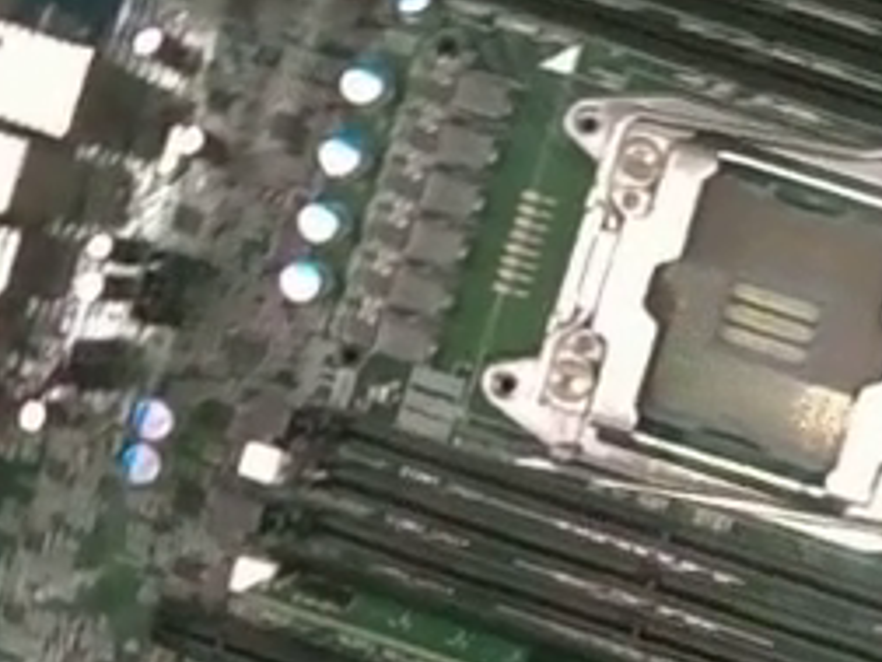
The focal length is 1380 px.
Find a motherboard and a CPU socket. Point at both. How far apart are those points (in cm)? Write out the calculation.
Motherboard: at (694, 338), depth: about 27.7 cm
CPU socket: at (782, 295), depth: about 27.7 cm
Difference in the image plane: about 1.9 cm
Depth difference = 27.7 - 27.7 = 0.0 cm
Straight-line distance = sqrt(difference in the image plane^2 + depth difference^2) = sqrt(1.9^2 + 0.0^2) = 1.9 cm
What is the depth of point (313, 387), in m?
0.284
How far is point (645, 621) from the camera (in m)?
0.279
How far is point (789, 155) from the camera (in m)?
0.277
